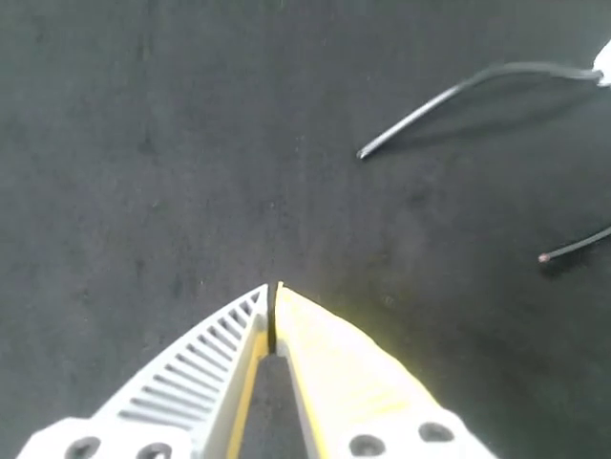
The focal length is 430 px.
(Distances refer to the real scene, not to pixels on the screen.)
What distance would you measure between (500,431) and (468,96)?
14.7 cm

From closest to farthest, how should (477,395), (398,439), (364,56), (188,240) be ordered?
(398,439)
(477,395)
(188,240)
(364,56)

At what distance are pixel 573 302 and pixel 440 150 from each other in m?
0.08

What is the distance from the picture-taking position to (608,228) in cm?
18.3

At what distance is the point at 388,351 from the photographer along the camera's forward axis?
6.45 inches

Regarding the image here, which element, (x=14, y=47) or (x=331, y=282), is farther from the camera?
(x=14, y=47)

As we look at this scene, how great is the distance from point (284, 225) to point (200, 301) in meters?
0.05

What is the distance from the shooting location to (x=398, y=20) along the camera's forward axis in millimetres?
229

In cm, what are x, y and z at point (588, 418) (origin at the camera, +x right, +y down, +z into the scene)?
(10.5, 6.9, 15.5)

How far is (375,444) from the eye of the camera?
0.236 ft

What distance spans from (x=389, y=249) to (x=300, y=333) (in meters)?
0.08

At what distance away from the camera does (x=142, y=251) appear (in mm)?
180

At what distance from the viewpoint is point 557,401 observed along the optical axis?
0.16m

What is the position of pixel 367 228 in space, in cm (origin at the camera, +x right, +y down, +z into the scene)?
(3.0, 0.1, 18.3)

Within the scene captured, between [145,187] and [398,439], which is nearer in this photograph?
[398,439]

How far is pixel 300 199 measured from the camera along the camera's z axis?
0.19 m

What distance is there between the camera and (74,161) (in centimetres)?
19.7

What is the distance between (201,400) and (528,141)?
18.5 cm

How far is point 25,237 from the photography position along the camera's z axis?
7.22 inches

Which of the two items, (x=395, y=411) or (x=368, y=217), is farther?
(x=368, y=217)

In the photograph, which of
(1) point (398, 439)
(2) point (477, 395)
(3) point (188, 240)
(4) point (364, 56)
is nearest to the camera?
(1) point (398, 439)

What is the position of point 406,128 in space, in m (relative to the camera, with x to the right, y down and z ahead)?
(0.052, -0.045, 0.203)

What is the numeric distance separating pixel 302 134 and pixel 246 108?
30 mm
